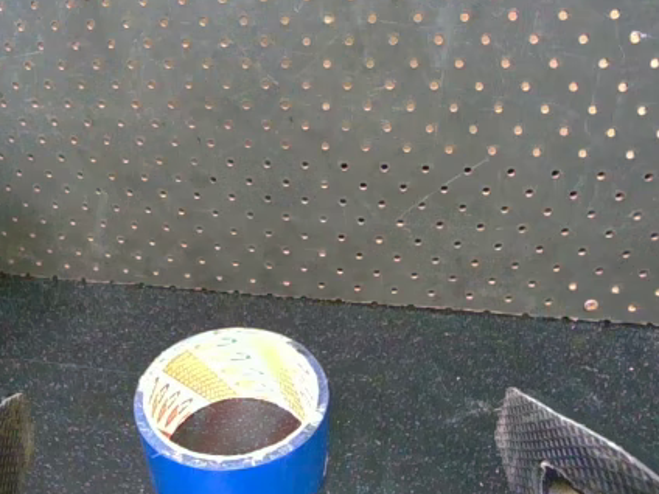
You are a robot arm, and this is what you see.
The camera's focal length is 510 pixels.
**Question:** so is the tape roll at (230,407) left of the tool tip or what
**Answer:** Yep

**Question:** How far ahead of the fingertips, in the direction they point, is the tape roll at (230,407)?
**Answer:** 14.2 centimeters

